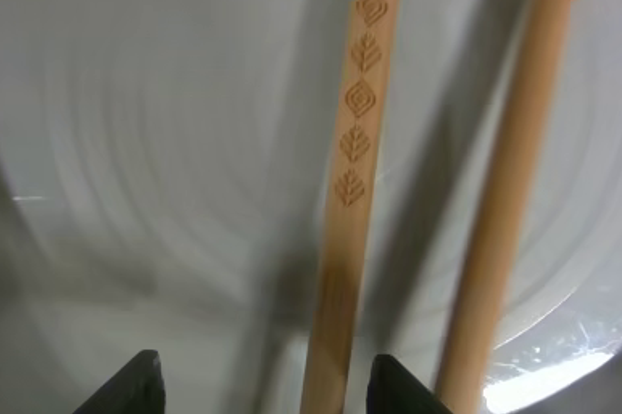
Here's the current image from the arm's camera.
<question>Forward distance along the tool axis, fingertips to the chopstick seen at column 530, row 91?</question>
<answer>2.0 cm</answer>
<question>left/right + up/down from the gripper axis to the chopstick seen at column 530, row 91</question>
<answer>Right: 4.9 cm and up: 4.8 cm</answer>
